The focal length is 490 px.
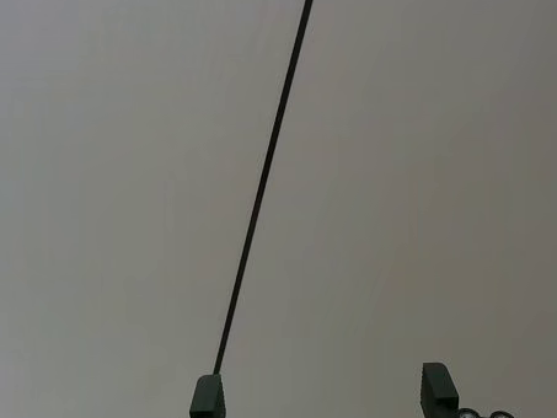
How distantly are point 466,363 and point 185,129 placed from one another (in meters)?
0.236

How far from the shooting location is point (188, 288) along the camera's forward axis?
12.28 inches

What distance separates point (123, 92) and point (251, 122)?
7.2 cm

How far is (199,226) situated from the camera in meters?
0.301

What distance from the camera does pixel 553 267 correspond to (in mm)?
291

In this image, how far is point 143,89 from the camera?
280mm

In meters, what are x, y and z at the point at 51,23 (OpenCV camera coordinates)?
(-0.120, -0.098, 0.271)

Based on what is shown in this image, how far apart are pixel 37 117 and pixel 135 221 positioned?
7.9cm

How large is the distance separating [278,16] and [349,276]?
157mm

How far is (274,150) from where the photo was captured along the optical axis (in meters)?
0.287

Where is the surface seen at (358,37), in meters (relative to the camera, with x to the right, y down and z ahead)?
(0.044, -0.094, 0.268)

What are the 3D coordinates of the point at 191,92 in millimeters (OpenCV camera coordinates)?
(-48, -65, 279)

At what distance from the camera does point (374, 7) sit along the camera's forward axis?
0.264 metres

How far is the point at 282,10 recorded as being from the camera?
0.872 feet

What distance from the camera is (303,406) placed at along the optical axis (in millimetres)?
332

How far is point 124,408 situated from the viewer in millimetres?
335

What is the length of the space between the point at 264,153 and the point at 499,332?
193mm

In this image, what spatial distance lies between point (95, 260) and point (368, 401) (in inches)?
8.08
